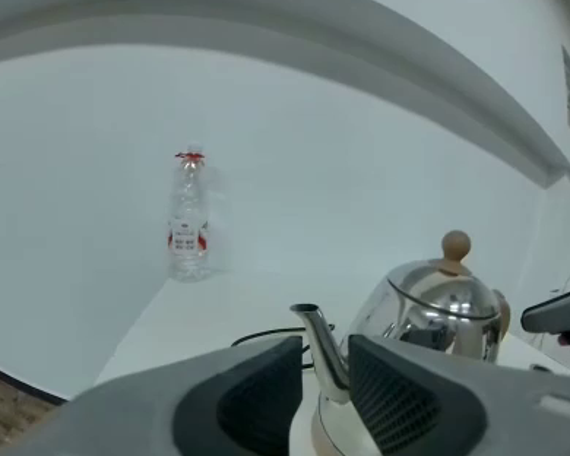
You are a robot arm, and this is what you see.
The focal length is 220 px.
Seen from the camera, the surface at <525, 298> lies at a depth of 34.1 inches.
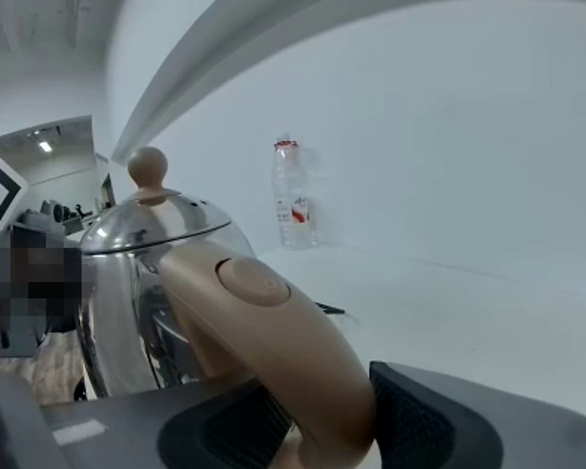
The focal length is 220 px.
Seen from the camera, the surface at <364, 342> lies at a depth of 10.9 inches.
